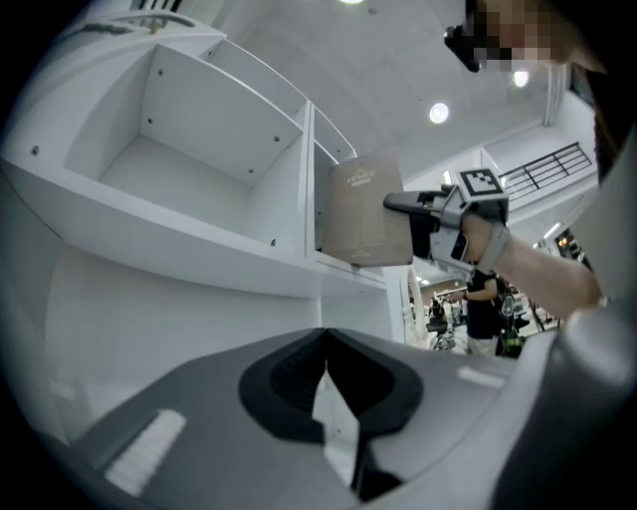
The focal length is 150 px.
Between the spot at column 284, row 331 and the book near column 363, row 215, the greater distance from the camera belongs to the spot at column 284, row 331.
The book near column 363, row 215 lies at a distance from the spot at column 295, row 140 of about 24.9 cm.
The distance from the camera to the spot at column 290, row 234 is 21.1 cm.
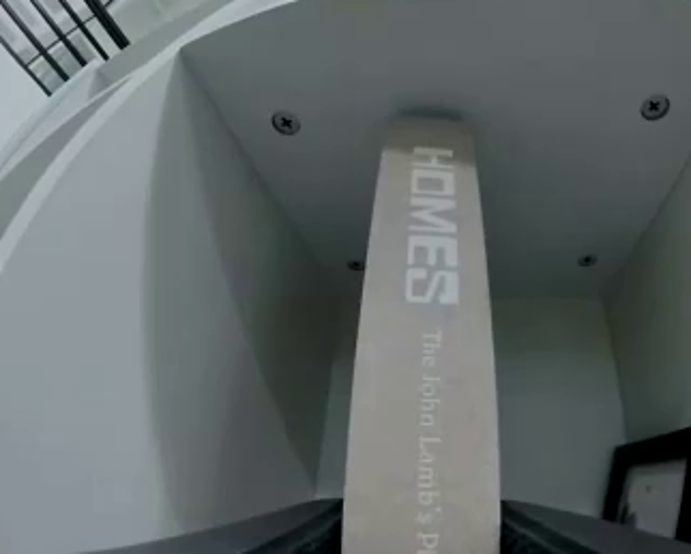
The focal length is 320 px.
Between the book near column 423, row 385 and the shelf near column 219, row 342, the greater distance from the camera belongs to the shelf.
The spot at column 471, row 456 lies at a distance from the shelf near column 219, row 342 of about 13.3 cm.
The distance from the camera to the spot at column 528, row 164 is 17.1 cm.
